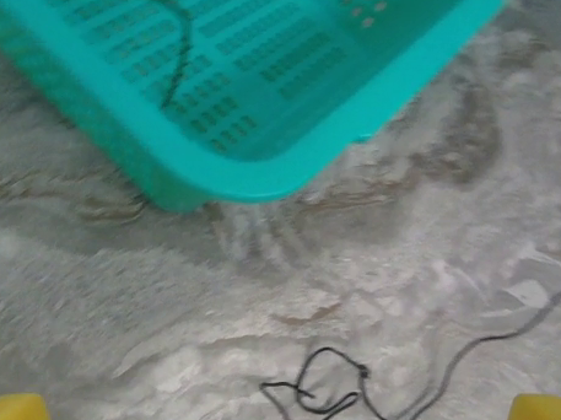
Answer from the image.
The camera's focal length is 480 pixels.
Is point [402, 327] farther from the camera than point [208, 391], or is it the other way around? point [402, 327]
How far back from the lens is point [149, 256]? Measure in centimeters. Digits only. 23.0
Point [368, 47] from point [44, 173], distance? Measure in centimeters. Digits only. 22.3
How much distance separates the camera from point [154, 377]? Measure in centimeters. Digits only. 20.7
Could you tell me how far apart point [149, 256] and point [402, 327] really are? Measure in centimeters. Digits only. 14.2
Which is farther from the spot the photo was taken from, point [44, 173] or point [422, 3]? point [422, 3]
how far between point [422, 3] and point [154, 377]
Measure in centimeters. Digits only. 26.0
Quick one: depth of point [368, 47]? Measure in centimeters. Digits only. 33.5
